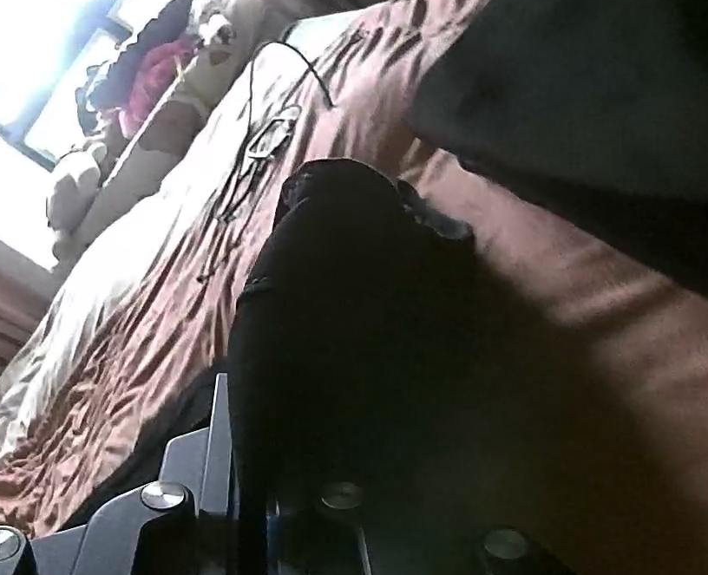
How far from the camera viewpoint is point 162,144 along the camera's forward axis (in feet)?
4.778

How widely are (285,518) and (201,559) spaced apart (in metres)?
0.014

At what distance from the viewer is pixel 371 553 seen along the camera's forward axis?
0.070 m

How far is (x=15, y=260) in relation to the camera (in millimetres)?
1440

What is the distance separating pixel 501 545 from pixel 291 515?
0.103 ft

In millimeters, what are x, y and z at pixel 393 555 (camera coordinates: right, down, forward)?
(7, 36, 70)

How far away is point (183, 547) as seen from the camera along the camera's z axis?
0.243ft

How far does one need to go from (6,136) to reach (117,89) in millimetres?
768

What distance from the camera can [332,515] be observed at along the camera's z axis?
78 millimetres

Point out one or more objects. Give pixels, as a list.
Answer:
- folded black garment (707, 86)
- black pants (343, 294)

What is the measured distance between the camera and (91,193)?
1.482 meters

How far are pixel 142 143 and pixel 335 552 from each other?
1.547m

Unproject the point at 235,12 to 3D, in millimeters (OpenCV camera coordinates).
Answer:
(-306, -765, 1392)

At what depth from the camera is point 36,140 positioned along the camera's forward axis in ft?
6.592

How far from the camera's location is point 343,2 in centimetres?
133.0
